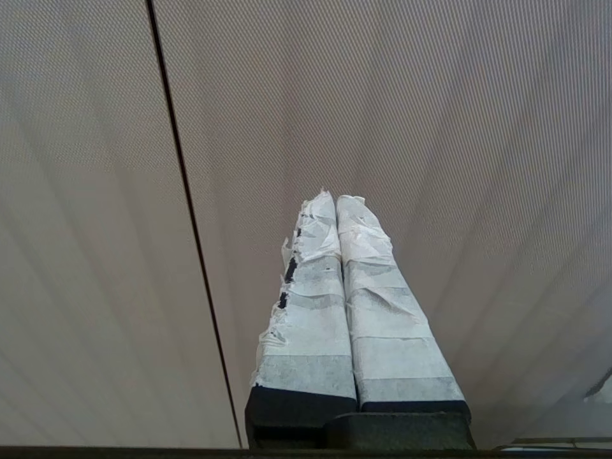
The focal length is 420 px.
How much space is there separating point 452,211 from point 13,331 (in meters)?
0.405

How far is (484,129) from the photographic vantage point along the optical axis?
25.0 cm

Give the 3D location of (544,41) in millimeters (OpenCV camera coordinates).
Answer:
(123, -97, 215)

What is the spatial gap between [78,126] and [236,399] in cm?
38.6

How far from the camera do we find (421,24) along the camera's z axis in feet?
0.678

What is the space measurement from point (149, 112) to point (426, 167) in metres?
0.171

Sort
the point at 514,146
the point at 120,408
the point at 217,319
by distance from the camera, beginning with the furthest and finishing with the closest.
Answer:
the point at 120,408 → the point at 217,319 → the point at 514,146

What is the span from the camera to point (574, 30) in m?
0.212

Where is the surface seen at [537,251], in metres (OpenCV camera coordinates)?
(0.183, 0.017, 0.330)

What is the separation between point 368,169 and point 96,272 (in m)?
0.227

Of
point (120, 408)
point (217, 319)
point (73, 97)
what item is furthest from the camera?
point (120, 408)

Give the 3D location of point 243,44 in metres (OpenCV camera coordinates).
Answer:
(-0.031, -0.093, 0.209)

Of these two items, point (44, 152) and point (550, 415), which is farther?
point (550, 415)

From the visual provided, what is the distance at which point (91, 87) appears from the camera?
220 millimetres

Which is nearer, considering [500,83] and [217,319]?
[500,83]

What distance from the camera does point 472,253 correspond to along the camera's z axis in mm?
328

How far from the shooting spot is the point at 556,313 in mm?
393

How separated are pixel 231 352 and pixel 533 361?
33.2 centimetres

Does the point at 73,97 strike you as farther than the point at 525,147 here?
No

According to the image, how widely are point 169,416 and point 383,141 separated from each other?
0.476m

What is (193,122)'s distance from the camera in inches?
9.36

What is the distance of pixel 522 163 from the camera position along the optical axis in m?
0.269

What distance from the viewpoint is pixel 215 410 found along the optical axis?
1.750ft
